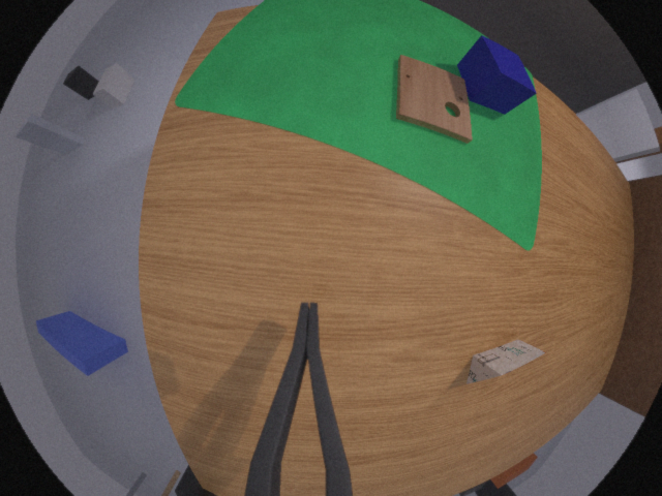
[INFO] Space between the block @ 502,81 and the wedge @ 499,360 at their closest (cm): 25.0 cm
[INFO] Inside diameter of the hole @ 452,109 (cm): 1.7 cm
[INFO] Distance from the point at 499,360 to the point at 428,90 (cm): 25.1 cm
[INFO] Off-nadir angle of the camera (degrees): 4 degrees
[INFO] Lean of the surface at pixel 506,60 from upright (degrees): 90 degrees
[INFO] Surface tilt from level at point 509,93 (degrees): 90 degrees
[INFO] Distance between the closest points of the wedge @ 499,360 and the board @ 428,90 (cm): 19.7 cm
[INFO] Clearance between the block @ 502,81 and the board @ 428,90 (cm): 0.4 cm
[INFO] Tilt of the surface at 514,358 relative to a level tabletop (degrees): 90 degrees
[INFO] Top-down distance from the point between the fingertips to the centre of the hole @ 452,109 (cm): 20.0 cm
